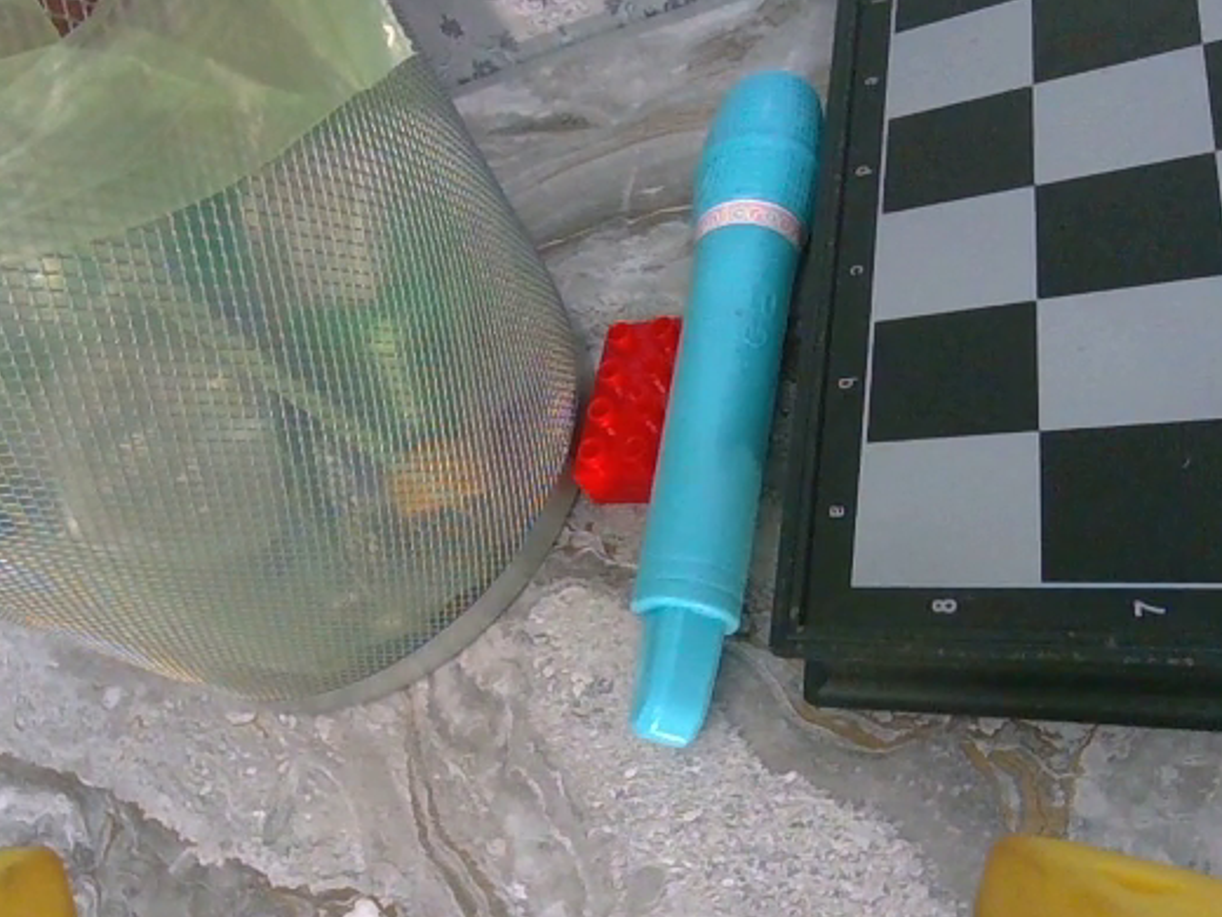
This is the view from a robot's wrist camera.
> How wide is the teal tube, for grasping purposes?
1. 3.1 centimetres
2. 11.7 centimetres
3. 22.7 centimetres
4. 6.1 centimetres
1. 3.1 centimetres
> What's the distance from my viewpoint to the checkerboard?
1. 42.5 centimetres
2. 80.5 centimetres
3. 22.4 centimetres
3. 22.4 centimetres
